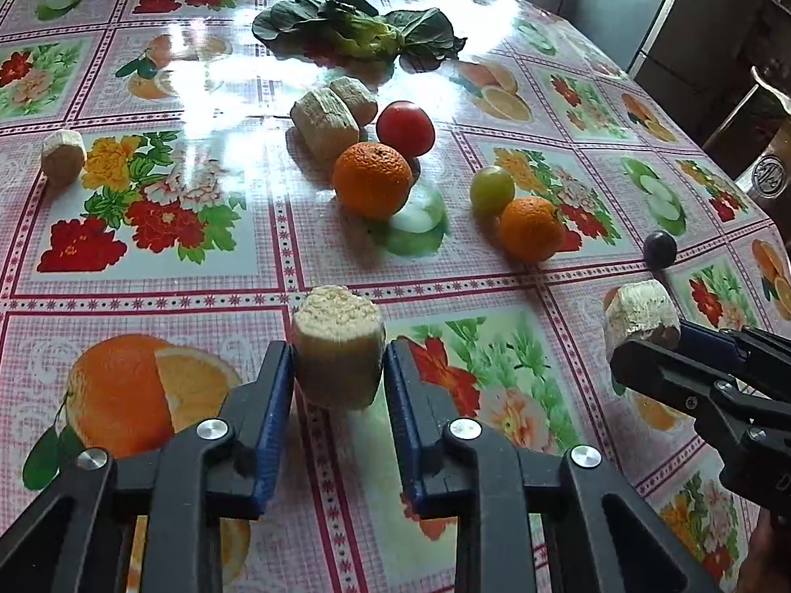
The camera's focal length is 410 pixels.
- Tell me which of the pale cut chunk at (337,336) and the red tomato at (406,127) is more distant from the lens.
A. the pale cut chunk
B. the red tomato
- B
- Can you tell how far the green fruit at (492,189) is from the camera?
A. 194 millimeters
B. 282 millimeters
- A
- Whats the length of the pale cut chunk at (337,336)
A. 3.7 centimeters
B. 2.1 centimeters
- A
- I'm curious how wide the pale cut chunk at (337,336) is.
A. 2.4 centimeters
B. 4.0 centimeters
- A
